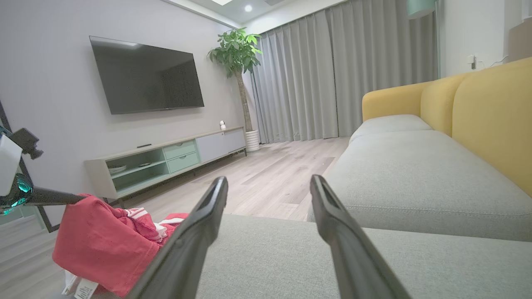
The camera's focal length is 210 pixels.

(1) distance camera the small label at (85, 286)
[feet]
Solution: Roughly 1.0 ft from the viewpoint.
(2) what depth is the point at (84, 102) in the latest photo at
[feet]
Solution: Around 6.0 ft.
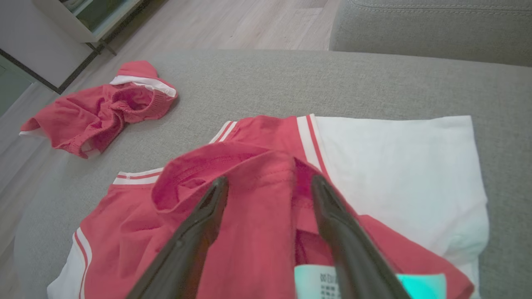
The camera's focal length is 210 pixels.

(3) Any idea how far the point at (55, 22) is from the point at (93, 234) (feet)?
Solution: Around 7.1 ft.
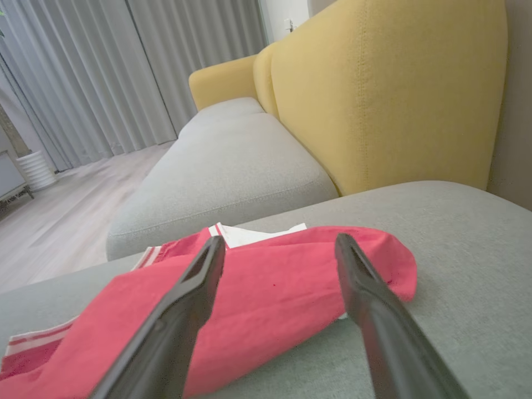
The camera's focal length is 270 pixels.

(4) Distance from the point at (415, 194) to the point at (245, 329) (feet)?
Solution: It's about 1.1 ft.
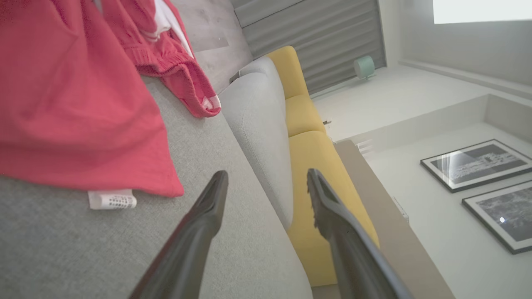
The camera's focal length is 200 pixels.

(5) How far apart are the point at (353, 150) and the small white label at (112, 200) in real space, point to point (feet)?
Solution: Roughly 6.3 ft.
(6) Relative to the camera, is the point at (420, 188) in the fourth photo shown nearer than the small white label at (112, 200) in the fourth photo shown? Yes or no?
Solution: No
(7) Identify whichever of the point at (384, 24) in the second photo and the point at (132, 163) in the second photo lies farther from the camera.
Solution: The point at (384, 24) in the second photo.
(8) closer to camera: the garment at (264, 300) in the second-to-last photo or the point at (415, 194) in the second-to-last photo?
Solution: The garment at (264, 300) in the second-to-last photo is nearer the lens.
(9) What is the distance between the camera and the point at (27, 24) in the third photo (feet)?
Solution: Maybe 9.9 ft.
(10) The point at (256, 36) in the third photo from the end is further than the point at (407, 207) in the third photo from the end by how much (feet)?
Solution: Roughly 2.9 ft.
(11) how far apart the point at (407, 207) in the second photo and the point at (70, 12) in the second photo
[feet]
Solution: Approximately 6.6 ft.
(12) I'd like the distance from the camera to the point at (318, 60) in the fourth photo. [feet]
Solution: It's about 11.4 ft away.
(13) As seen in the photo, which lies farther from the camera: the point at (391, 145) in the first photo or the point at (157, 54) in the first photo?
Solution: It's the point at (157, 54) in the first photo.
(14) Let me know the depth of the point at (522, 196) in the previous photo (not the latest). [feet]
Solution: That's 1.7 ft.
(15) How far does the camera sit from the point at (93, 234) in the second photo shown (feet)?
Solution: Around 0.7 ft.
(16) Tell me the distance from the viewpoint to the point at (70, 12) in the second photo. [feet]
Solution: Somewhere near 4.0 ft.
